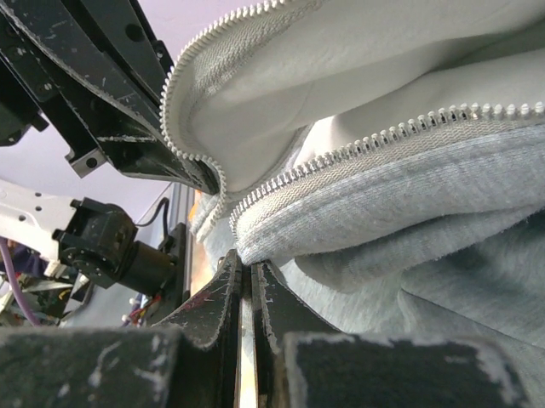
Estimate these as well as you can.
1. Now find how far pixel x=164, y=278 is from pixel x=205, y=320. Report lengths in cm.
43.5
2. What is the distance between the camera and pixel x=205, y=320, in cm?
7.8
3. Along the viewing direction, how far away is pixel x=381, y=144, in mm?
107
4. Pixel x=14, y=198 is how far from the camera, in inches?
16.1
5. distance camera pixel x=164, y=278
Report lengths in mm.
487
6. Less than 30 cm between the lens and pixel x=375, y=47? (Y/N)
Y
